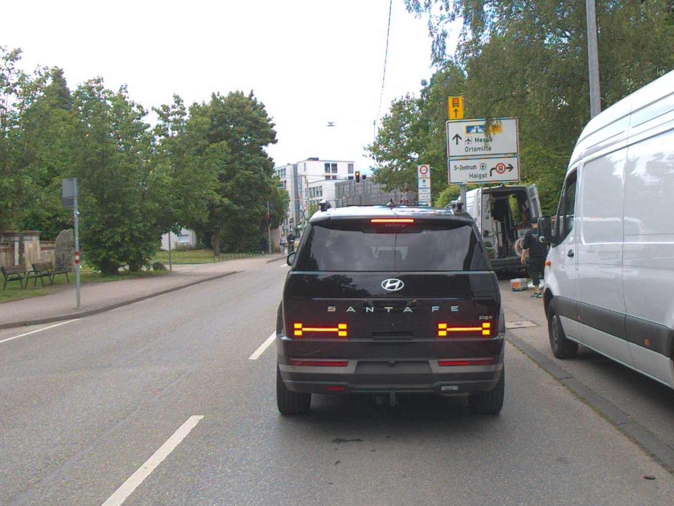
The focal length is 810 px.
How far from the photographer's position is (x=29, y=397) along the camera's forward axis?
8.29 metres

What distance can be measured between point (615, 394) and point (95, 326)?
1106cm

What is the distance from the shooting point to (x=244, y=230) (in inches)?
2825

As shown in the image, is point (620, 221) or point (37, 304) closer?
point (620, 221)

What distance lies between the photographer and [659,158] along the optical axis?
19.7 feet

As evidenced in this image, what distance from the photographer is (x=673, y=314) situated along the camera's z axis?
574 centimetres

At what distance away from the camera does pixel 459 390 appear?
6.02 metres

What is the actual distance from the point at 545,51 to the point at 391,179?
45612 millimetres

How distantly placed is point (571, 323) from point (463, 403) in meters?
2.97

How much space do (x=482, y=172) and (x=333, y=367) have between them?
17.3 metres

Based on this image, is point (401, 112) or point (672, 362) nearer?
point (672, 362)

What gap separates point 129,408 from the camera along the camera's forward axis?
7.31m

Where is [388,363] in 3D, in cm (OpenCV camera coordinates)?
(38, 78, 600)

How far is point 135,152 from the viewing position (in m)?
32.7

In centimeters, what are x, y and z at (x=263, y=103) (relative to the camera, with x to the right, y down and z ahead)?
(-559, -1075, 6195)

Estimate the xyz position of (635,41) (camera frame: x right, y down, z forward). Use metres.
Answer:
(6.72, -4.52, 17.81)

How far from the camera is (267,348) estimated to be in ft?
35.9

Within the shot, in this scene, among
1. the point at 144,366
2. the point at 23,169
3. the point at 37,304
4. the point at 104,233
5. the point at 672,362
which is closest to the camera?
the point at 672,362

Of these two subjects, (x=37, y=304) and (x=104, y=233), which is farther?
(x=104, y=233)

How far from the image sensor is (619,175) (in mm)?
6951

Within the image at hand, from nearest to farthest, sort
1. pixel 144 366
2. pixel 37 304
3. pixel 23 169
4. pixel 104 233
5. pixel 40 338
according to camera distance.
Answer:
pixel 144 366 < pixel 40 338 < pixel 37 304 < pixel 23 169 < pixel 104 233

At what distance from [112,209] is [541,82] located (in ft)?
63.9

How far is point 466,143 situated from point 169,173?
14933mm
